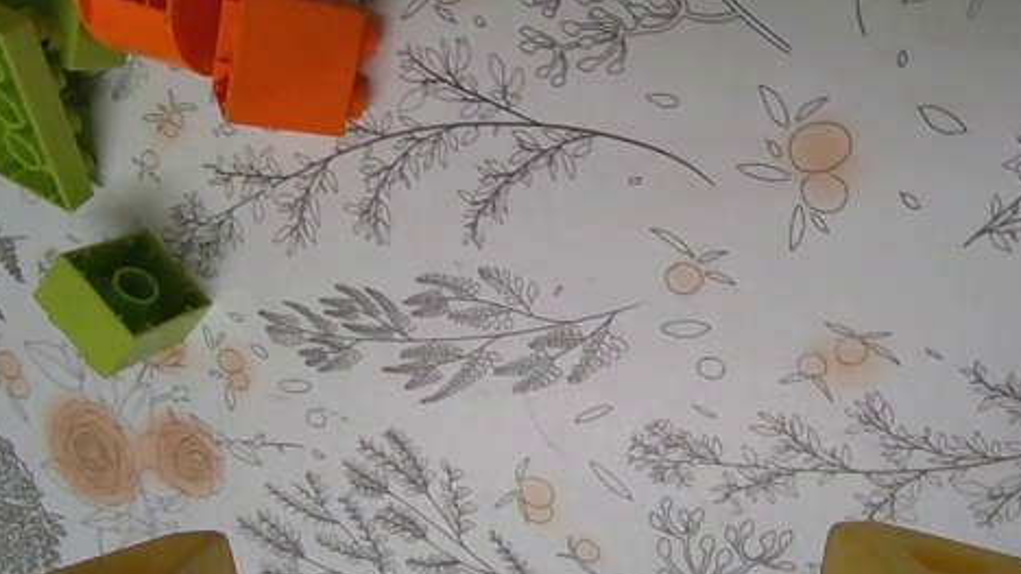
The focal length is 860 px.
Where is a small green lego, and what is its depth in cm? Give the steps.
Pixel: (116, 295)
Endpoints: (77, 249), (163, 348)
Span in the image = sqrt((163 - 77)^2 + (348 - 249)^2) = 131 px
True span: about 3.6 cm
Depth = focal length * true span / span in the image = 860 * 3.6 / 131 = 23.6 cm
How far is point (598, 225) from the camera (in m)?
0.20
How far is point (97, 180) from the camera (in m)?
0.26
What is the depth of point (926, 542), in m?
0.08
